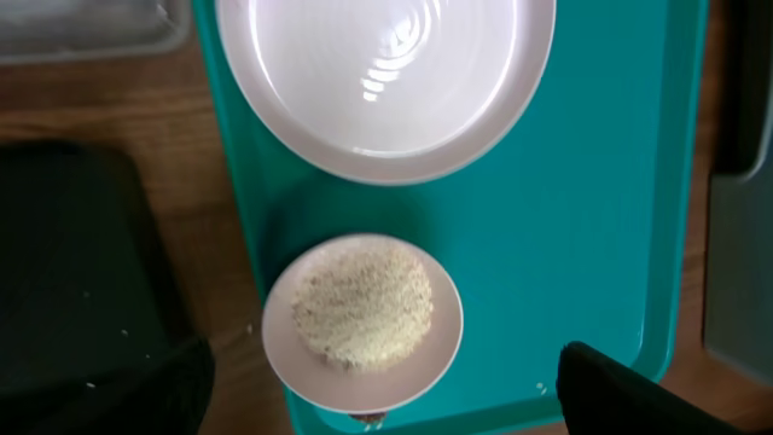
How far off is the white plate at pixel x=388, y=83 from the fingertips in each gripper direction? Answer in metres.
0.000m right, 0.041m up and 0.180m forward to reach the white plate at pixel x=388, y=83.

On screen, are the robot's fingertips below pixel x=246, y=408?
No.

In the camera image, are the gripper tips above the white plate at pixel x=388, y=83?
No.

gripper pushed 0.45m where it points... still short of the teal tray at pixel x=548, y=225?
No.

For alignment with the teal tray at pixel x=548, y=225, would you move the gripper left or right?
From what I can see, right.

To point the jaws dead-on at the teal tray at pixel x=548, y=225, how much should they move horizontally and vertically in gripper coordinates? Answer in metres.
In the tool frame, pointing the fingers straight at the teal tray at pixel x=548, y=225 calls for a shift of 0.117m right and 0.057m down.

